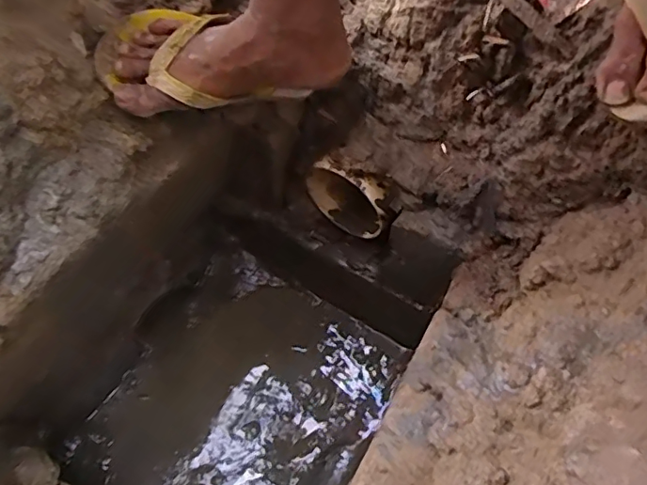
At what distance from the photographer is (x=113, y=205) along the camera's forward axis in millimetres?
500

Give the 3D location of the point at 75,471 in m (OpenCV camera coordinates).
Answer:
(-0.317, 0.293, 0.677)

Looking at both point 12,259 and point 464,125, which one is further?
point 464,125

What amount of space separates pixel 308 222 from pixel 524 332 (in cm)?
34.5

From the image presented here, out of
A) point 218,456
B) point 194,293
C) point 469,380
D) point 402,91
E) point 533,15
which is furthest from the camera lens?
point 194,293

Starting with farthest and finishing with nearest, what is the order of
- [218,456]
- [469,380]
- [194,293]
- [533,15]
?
[194,293] → [218,456] → [533,15] → [469,380]

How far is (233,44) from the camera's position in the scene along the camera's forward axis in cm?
48.0

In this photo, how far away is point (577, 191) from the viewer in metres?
0.488

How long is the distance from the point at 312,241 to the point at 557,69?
356mm

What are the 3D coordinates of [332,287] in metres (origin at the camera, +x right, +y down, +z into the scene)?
(0.014, 0.069, 0.821)

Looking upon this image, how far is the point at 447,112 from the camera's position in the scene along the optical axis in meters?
0.528

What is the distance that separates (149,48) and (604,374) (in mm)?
471

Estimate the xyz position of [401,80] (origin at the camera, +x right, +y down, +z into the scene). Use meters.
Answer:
(0.078, -0.164, 0.535)

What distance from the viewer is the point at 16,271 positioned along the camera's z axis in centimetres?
45.4

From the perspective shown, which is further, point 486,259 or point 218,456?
point 218,456

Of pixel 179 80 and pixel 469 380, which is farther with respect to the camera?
pixel 179 80

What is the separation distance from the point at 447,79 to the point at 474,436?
33.1cm

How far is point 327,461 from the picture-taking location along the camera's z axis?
71.7 cm

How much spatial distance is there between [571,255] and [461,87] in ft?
0.644

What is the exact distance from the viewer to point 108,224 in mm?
505

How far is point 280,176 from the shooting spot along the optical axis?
65.7 centimetres

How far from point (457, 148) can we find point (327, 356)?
392 millimetres

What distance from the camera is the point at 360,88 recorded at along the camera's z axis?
1.863 ft
